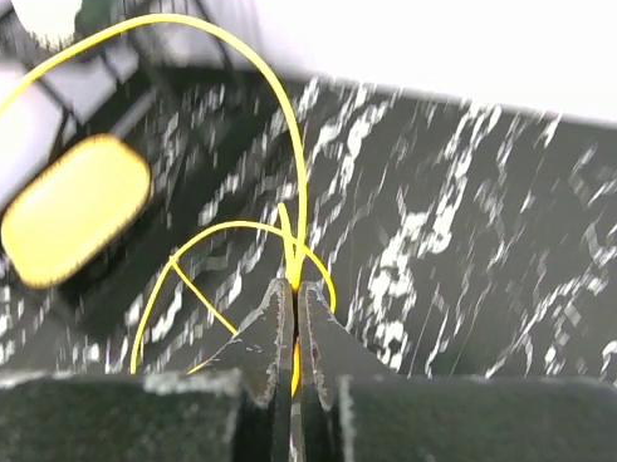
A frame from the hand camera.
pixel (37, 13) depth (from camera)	557 mm
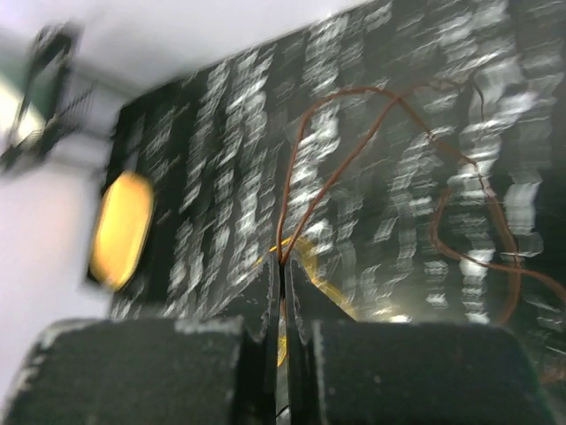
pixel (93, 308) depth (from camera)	780 mm
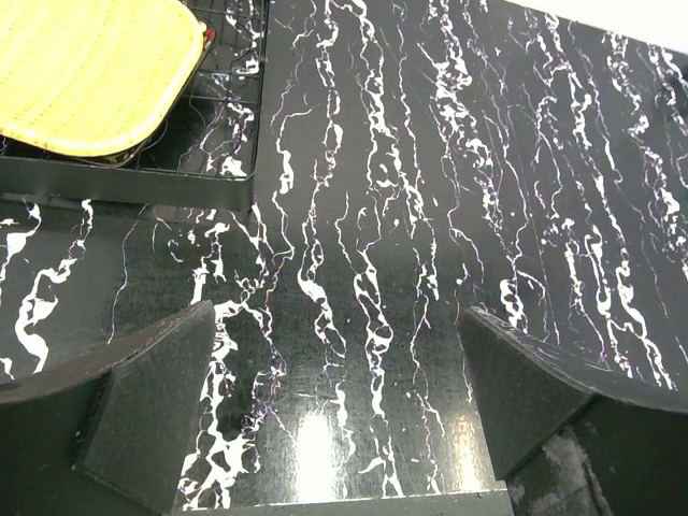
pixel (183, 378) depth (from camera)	116 mm
